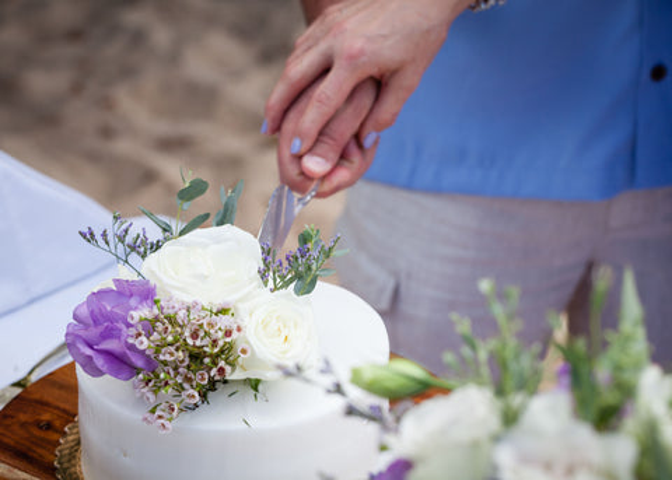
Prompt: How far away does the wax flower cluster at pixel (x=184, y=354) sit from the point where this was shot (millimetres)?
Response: 673

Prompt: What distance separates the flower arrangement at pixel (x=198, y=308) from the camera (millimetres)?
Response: 674

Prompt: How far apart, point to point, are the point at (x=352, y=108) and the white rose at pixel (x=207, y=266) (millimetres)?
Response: 318

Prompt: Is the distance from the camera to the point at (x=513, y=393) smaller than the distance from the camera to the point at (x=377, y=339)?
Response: Yes.

